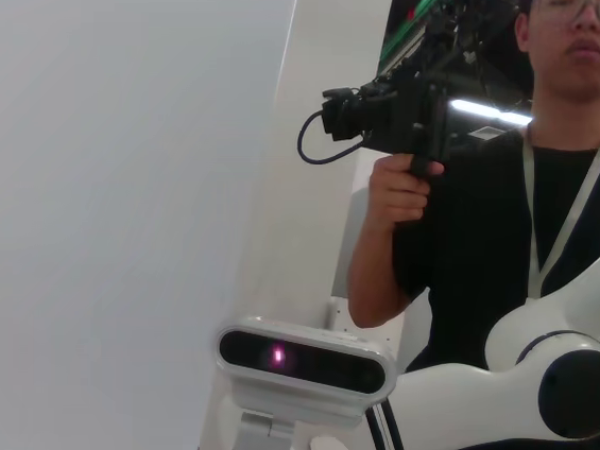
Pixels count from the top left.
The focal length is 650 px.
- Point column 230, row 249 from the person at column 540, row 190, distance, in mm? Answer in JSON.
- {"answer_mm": 401}
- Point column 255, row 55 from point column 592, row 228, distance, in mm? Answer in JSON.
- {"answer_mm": 438}
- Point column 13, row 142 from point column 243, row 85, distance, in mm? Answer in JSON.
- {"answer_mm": 236}
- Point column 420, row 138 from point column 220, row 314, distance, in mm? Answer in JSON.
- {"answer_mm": 293}
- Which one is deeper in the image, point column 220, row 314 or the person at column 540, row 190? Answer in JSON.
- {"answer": "person at column 540, row 190"}
